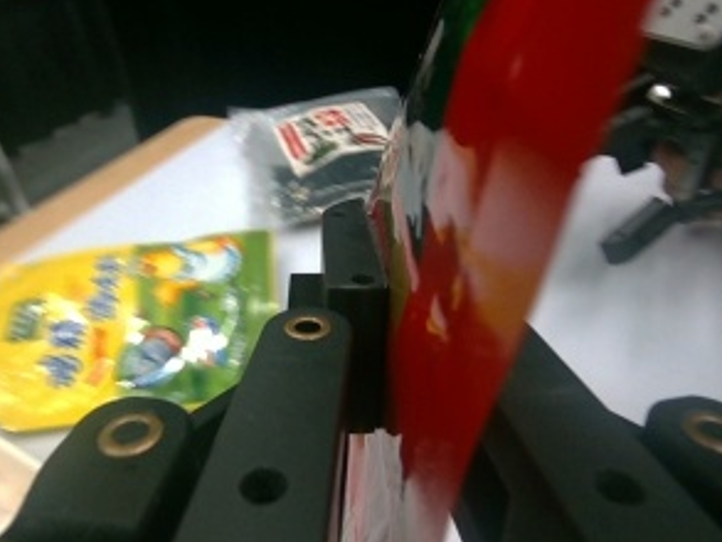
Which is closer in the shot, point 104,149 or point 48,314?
point 48,314

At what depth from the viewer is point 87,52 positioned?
231.4cm

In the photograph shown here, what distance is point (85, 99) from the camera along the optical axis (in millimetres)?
2379

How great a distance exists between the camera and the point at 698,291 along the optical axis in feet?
1.190

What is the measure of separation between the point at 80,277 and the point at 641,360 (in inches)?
14.08

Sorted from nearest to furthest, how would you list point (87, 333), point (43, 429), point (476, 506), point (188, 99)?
1. point (476, 506)
2. point (43, 429)
3. point (87, 333)
4. point (188, 99)

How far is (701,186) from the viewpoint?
11.78 inches

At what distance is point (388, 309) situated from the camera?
8.7 cm

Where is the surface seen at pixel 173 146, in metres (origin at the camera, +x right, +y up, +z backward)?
(-0.225, 0.149, -0.630)

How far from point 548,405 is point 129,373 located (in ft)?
0.953

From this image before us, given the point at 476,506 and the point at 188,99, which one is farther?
the point at 188,99

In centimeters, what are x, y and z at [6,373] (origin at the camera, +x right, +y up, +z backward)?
(-20.8, -6.0, -30.3)

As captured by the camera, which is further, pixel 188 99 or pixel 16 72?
pixel 16 72

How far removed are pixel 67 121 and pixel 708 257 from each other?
8.494 feet

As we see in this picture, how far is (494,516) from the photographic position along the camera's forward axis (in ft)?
0.225

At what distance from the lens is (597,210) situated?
0.450 meters

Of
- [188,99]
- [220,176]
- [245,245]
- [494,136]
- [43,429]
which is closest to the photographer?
[494,136]

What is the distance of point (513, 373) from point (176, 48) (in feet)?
4.968

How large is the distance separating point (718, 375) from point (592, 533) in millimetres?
317

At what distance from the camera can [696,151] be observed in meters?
0.308

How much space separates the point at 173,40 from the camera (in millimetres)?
1355

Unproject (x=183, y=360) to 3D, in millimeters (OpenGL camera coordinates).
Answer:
(-103, -52, -305)

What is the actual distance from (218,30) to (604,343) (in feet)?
4.089
